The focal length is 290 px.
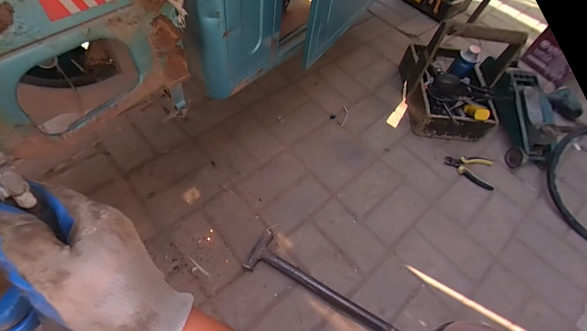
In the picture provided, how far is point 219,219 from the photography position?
2.395ft

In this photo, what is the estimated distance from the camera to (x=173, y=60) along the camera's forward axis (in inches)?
17.56

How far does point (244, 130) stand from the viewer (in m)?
0.873

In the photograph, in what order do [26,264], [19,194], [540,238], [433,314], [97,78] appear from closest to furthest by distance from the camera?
[26,264] < [19,194] < [97,78] < [433,314] < [540,238]

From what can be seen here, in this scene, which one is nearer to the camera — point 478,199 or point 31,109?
point 31,109

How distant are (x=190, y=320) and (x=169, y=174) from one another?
0.622 meters

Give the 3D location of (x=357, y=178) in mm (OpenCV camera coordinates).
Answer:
(182, 36, 820)

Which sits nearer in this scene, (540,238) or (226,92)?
(226,92)

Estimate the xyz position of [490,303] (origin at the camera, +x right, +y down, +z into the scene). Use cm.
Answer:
(46.4, 32.3, 68.3)

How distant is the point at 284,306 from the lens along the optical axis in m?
0.640

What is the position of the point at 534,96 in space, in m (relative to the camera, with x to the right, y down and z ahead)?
(0.690, -0.196, 0.831)

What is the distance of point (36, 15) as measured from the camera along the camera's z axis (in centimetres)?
28.6

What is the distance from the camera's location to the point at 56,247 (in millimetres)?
181

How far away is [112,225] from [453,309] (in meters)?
0.733

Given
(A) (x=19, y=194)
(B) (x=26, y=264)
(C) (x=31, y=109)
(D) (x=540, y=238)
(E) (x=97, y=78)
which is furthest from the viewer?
(D) (x=540, y=238)

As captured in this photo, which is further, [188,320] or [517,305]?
[517,305]

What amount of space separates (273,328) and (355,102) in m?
0.692

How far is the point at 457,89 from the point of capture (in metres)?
0.895

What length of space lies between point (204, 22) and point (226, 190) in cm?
42.6

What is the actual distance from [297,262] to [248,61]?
46.7 centimetres

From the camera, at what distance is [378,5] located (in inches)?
50.08

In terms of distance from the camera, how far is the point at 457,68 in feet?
3.111

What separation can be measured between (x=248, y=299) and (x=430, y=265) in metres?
0.442
